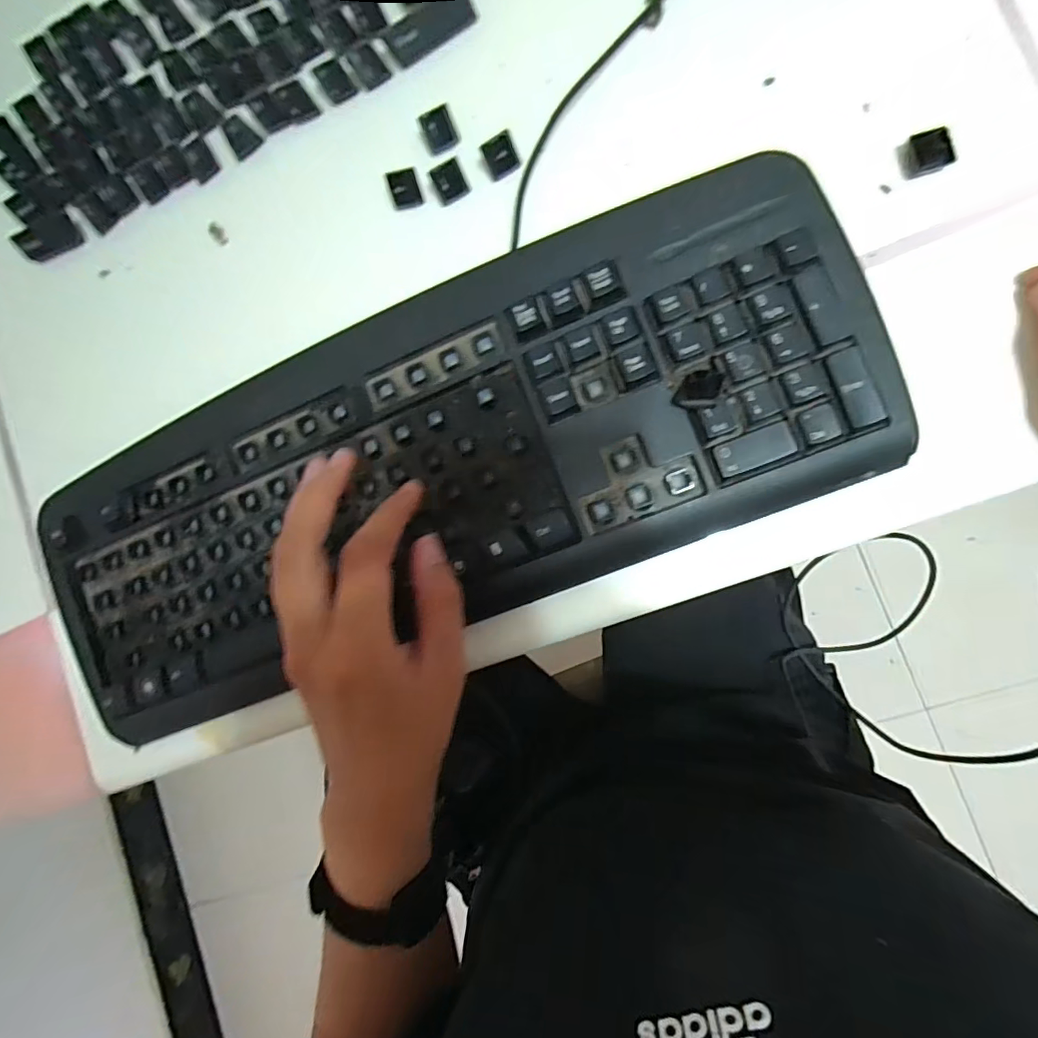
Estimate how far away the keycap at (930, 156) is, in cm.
23.3
